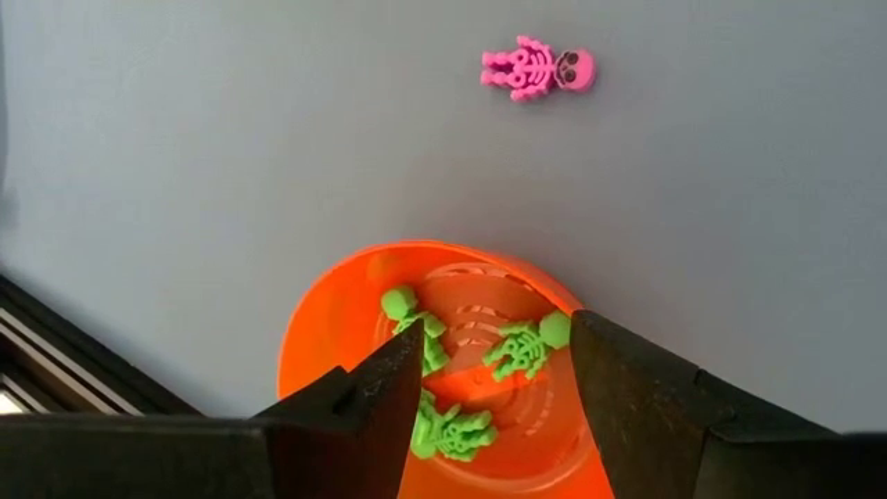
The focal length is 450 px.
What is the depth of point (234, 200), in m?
0.213
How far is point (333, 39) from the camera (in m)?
0.175
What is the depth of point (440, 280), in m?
0.166
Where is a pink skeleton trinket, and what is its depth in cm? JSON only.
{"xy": [538, 69], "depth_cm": 13.6}
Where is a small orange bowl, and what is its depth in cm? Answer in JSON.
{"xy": [331, 312], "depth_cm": 16.2}
